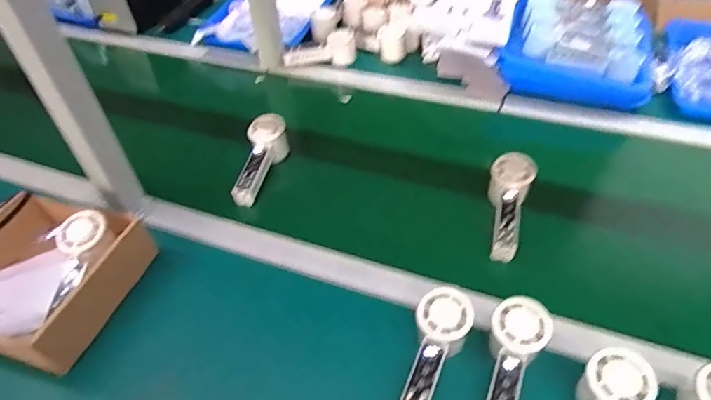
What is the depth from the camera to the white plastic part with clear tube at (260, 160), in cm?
74.0
